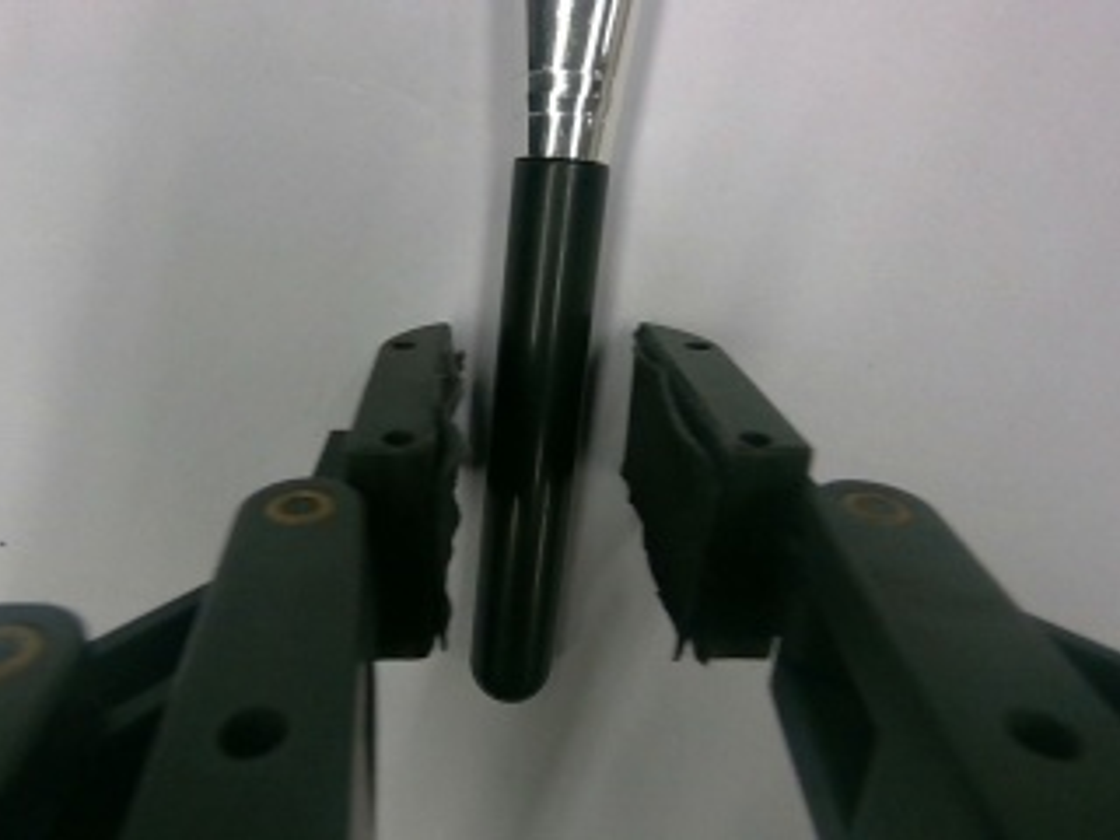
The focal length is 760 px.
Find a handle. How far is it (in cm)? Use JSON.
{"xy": [537, 435], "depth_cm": 9.6}
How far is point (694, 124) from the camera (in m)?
0.102
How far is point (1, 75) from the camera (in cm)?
10.4
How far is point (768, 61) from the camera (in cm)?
9.9
